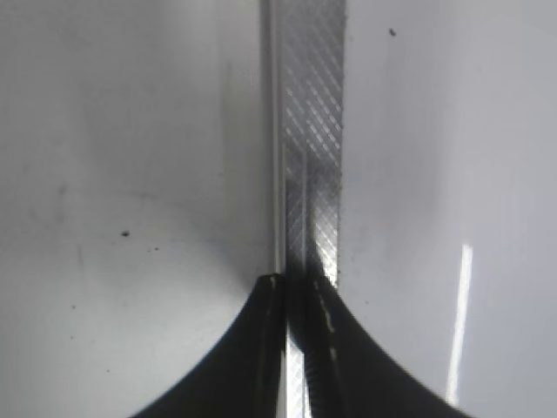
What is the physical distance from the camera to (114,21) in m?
0.104

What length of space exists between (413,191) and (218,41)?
0.234ft

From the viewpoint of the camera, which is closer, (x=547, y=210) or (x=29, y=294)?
(x=29, y=294)

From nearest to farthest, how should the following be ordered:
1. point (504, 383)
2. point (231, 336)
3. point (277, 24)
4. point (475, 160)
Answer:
1. point (231, 336)
2. point (277, 24)
3. point (475, 160)
4. point (504, 383)

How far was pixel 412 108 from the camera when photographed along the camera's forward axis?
123mm

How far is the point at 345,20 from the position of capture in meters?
0.108

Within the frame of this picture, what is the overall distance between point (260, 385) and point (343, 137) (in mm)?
73

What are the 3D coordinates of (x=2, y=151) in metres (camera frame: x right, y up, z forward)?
(-0.068, 0.011, 0.107)

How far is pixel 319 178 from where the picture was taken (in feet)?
0.379

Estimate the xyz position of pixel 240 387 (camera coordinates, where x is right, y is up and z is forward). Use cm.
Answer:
(-0.6, -3.1, 6.9)

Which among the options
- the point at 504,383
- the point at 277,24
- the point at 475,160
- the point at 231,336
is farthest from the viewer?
the point at 504,383

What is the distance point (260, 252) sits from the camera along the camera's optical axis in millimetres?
127

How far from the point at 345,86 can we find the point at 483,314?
0.308 feet

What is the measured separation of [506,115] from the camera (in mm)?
131

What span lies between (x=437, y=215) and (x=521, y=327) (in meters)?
0.059

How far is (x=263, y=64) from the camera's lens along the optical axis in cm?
11.2

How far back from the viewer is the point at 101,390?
131 mm

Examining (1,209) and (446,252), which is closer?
(1,209)

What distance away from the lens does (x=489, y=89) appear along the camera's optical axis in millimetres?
127

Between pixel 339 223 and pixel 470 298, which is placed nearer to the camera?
pixel 339 223

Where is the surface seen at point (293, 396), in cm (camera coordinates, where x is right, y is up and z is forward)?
(0.5, -6.1, 13.0)

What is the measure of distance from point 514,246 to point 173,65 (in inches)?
4.81

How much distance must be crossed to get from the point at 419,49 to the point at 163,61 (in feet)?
0.227
